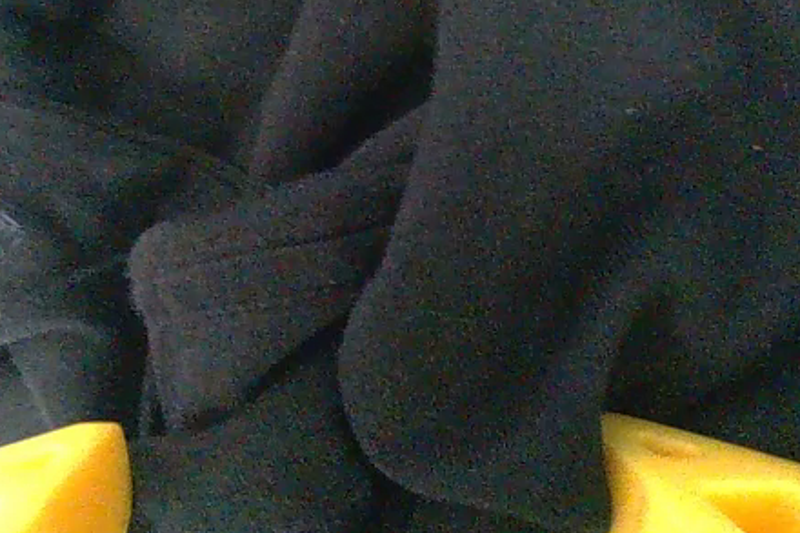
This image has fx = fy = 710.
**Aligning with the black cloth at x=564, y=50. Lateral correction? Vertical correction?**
right by 2.2 cm, then up by 5.3 cm

